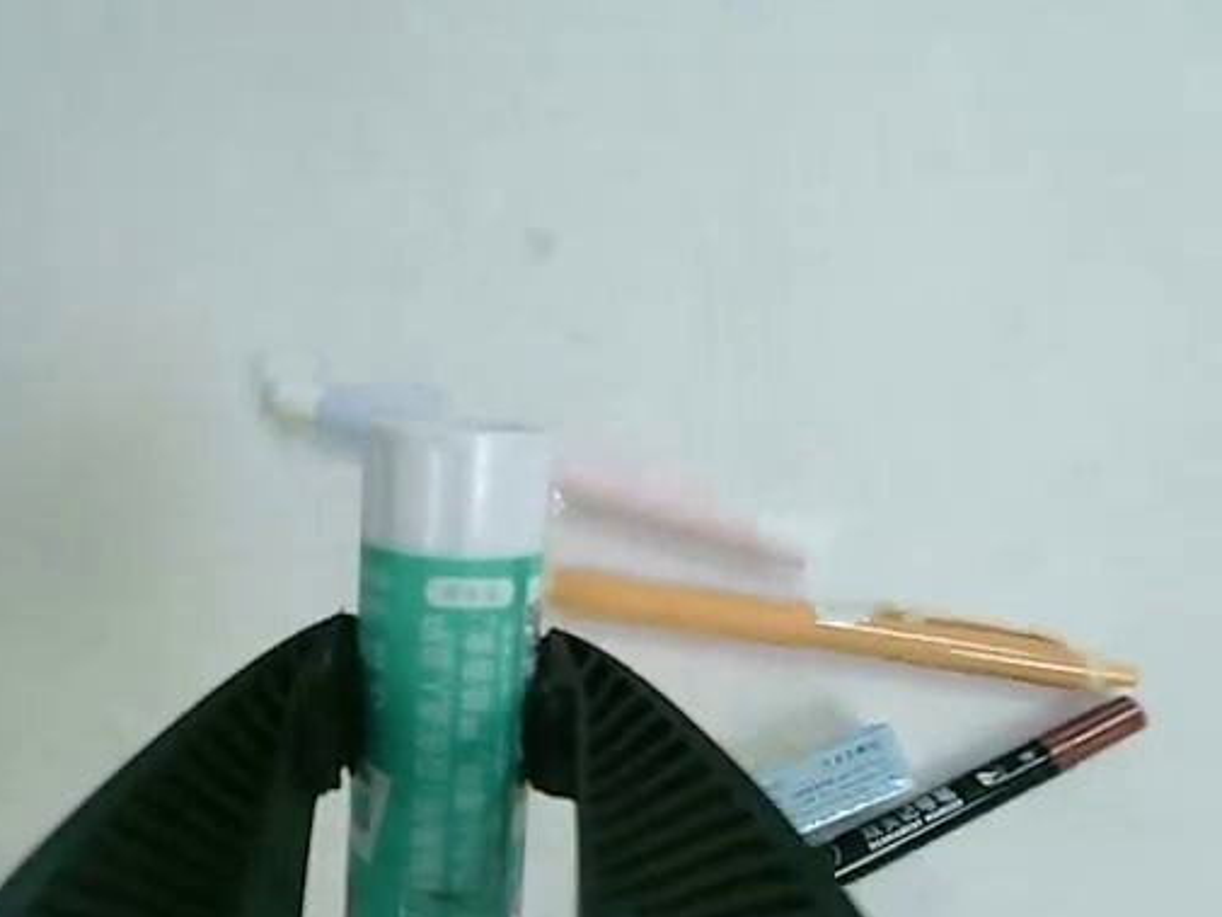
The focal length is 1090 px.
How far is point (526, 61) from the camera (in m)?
0.308
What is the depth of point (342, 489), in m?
0.284
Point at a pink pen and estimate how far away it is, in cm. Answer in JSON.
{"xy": [678, 511], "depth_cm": 28.0}
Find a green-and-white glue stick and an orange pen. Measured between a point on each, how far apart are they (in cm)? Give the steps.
Green-and-white glue stick: at (448, 719), depth: about 12.8 cm
Orange pen: at (836, 625), depth: about 27.2 cm
Offset across the image: about 9.3 cm
Depth offset = 27.2 - 12.8 = 14.4 cm
Total distance = sqrt(offset across the image^2 + depth offset^2) = sqrt(9.3^2 + 14.4^2) = 17.1 cm
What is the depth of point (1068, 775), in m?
0.268
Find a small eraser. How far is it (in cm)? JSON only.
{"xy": [836, 775], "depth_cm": 26.1}
